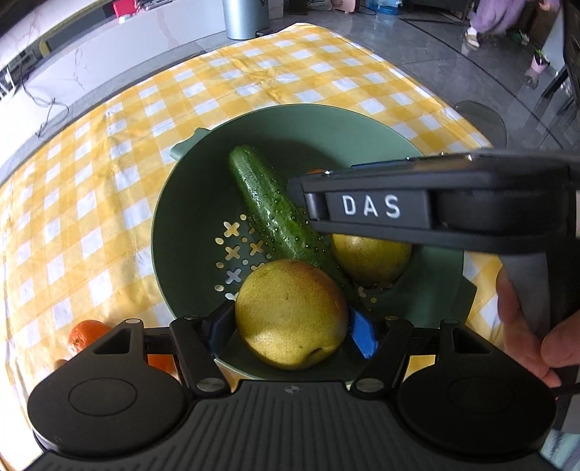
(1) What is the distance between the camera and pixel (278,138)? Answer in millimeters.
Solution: Roughly 210 mm.
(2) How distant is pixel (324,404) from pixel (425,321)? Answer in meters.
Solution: approx 0.115 m
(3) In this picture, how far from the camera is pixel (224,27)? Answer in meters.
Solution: I'd say 1.204 m.
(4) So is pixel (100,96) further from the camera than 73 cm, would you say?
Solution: yes
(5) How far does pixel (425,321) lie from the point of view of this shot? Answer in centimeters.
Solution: Around 14.3 cm.
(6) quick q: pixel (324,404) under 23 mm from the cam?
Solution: no
